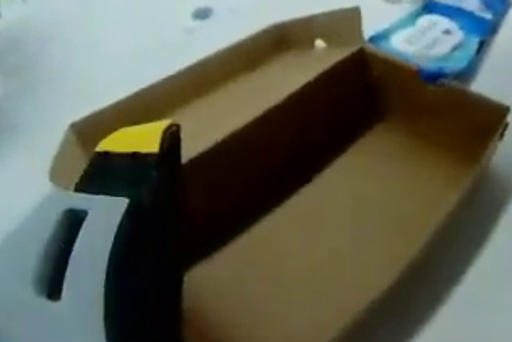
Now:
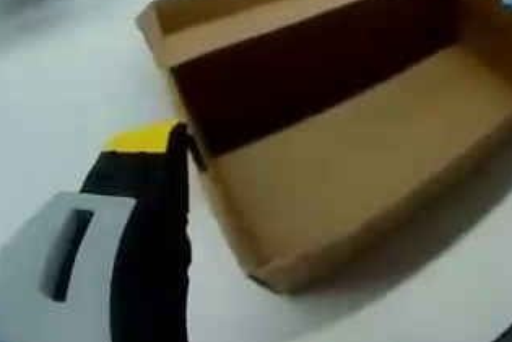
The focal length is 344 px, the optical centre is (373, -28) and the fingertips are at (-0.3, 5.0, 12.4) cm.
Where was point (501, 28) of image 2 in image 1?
[429, 105]
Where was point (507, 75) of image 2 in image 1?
[452, 148]
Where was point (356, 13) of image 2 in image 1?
[270, 118]
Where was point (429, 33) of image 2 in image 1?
[357, 114]
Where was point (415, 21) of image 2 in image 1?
[335, 112]
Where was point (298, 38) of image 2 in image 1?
[211, 162]
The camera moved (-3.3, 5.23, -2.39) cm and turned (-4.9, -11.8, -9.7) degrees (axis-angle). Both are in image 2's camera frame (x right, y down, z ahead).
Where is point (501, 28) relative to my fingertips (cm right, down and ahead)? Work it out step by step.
Match in image 1: (429, 105)
Lens distortion: small
Corrected for the turn = (429, 105) rotated by (4.9, 11.8, 9.7) degrees = (480, 91)
Disparity in y = 91 - 28 = 63 px
Pixels from centre = 91 - (-28) = 119 px
Depth = (focal length * move down - pixels from centre * move ahead) / disparity = (344 * 5.23 - 119 * (-2.39)) / 63 = (1799.12 - (-284.41)) / 63 = 2083.53 / 63 = 33.1 cm
Right of the camera: about 13.0 cm
Down from the camera: about 5.7 cm
From the fingertips = (right, down, depth) - fingertips = (13.0, 5.7, 33.1) - (-0.3, 5.0, 12.4) = (13.3, 0.7, 20.7) cm
Would the fingertips close on that exact spot? no
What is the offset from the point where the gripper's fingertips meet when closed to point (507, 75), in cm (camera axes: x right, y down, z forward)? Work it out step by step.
Match in image 1: (452, 148)
Lens distortion: too large to triangulate
Depth: about 32.3 cm
Right of the camera: about 13.8 cm
Down from the camera: about 10.6 cm
From the fingertips = (right, down, depth) - fingertips = (13.8, 10.6, 32.3) - (-0.3, 5.0, 12.4) = (14.1, 5.6, 19.9) cm
Would the fingertips close on that exact spot? no
